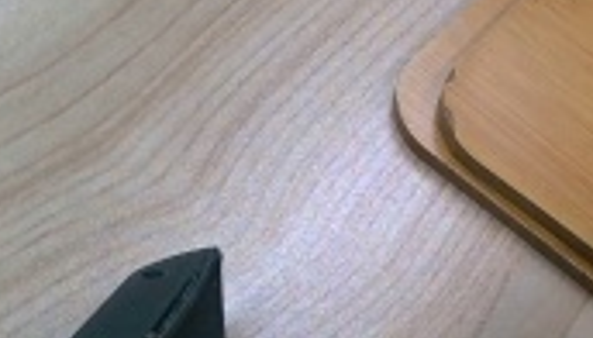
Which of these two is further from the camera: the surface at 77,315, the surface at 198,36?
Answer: The surface at 198,36.
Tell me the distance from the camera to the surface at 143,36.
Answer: 13.9 cm.
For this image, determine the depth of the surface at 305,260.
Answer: 11.9 cm.
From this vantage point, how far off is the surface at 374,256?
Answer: 11.9 cm.
